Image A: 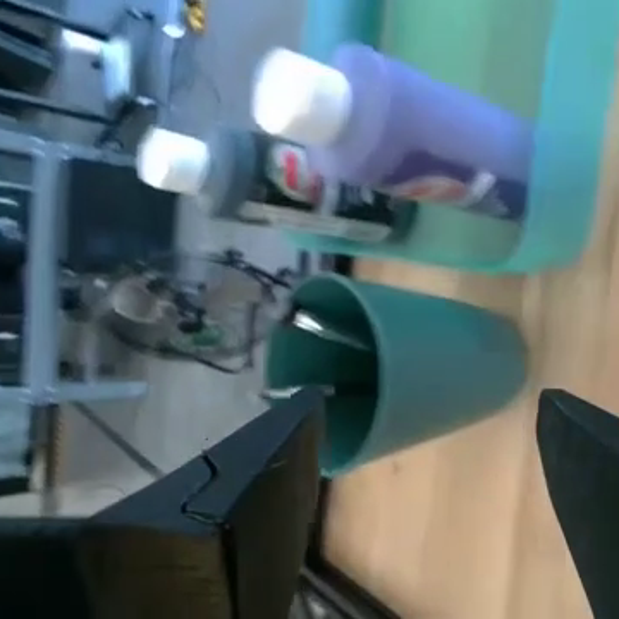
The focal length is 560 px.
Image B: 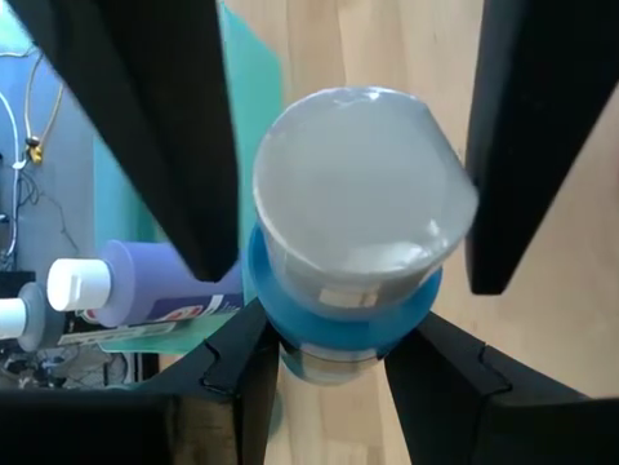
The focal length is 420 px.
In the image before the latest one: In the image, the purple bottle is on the right.
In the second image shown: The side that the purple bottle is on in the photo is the left.
